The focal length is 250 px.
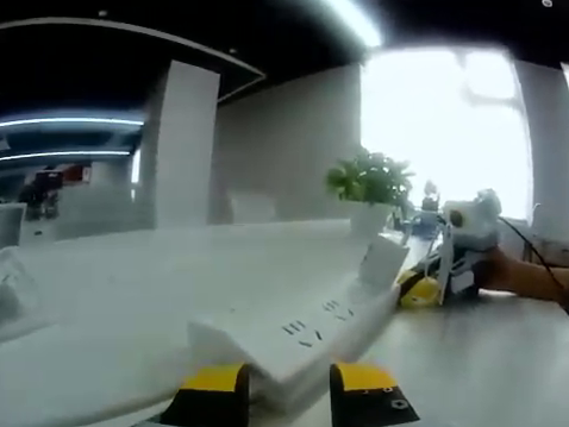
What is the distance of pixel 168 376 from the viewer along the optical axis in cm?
11.7

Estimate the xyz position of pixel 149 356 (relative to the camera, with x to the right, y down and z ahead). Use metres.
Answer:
(-0.093, 0.093, 0.133)

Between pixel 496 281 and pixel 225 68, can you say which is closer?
pixel 496 281

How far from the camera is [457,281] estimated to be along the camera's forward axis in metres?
0.237

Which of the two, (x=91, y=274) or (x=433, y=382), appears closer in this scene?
(x=433, y=382)

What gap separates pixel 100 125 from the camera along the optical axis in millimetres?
2968

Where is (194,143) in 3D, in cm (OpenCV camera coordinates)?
(-98.8, -80.3, 261.5)

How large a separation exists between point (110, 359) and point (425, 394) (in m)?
0.206

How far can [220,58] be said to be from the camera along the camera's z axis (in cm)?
254.6

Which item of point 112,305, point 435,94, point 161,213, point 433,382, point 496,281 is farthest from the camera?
point 161,213

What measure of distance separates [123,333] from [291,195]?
271.4cm

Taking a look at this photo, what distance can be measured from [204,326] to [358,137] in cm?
252.4

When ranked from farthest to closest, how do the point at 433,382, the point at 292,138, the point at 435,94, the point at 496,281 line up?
the point at 292,138, the point at 435,94, the point at 496,281, the point at 433,382

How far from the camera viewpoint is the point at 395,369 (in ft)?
0.444

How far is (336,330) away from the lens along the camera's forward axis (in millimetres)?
150

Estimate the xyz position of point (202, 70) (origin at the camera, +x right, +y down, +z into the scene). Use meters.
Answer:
(-0.959, -1.750, 2.575)

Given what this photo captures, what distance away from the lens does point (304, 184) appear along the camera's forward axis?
9.017 feet

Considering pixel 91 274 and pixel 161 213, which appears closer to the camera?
pixel 91 274

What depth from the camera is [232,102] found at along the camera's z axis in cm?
340.0

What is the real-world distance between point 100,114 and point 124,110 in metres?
0.398

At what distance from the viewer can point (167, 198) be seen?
2418mm

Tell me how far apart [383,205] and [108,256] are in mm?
851

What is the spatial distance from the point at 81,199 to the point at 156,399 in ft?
3.532
